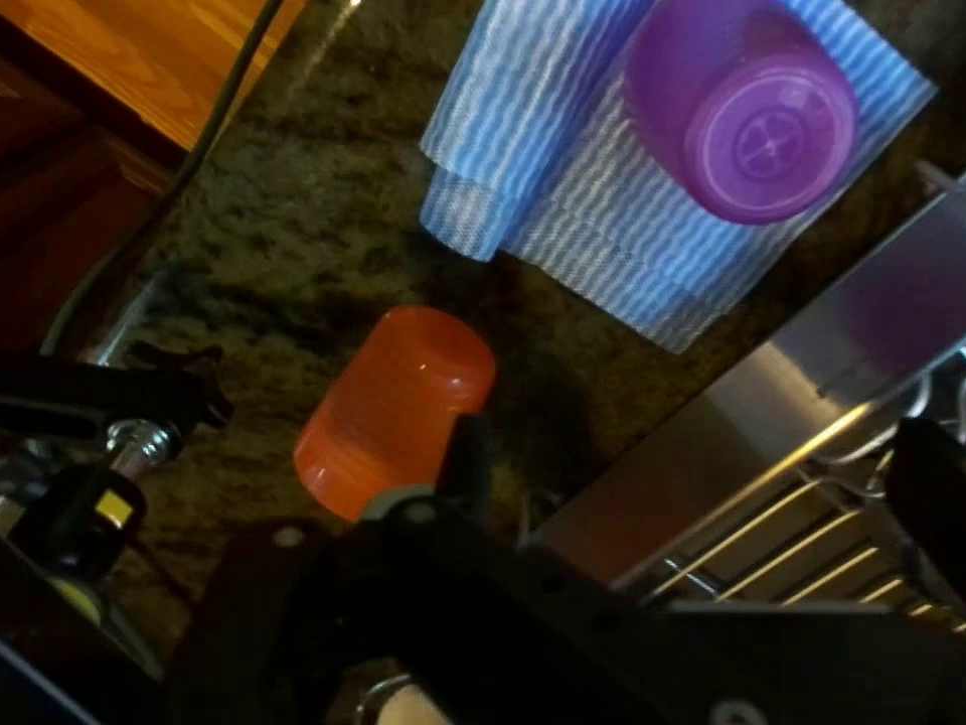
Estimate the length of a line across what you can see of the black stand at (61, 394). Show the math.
Real size ≈ 2.7 cm
Edge pixels: (56, 437), (66, 361)
Size in the image = √((66 − 56)² + (437 − 361)²) = 77 px
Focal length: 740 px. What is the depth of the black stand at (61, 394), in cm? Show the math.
Depth = focal length × real size / size in the image = 740 × 2.7 / 77 = 25.9 cm
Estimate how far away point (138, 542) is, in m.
0.44
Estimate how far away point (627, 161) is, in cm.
31.9
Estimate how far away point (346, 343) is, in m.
0.38
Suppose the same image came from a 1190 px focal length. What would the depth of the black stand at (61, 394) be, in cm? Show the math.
Depth = focal length × real size / size in the image = 1190 × 2.7 / 77 = 41.7 cm
